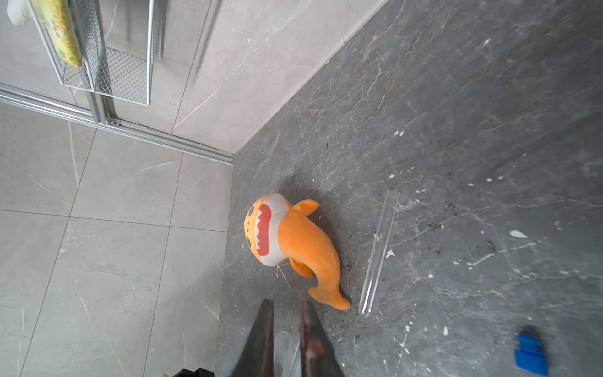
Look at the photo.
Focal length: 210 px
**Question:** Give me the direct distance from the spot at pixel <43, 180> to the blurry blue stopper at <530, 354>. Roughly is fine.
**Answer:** Best guess: 95 cm.

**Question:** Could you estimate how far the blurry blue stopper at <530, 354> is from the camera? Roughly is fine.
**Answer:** Looks like 15 cm.

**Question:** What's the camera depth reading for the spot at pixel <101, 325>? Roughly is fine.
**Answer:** Roughly 57 cm.

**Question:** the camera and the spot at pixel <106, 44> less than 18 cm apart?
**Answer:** no

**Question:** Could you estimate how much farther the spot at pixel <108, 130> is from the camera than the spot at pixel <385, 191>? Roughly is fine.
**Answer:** Approximately 40 cm.

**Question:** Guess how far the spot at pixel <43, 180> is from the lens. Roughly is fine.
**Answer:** I'd say 57 cm.

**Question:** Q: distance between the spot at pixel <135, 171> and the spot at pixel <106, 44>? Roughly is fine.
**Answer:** 36 cm

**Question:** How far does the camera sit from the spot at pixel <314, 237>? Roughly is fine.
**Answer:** I'd say 31 cm.

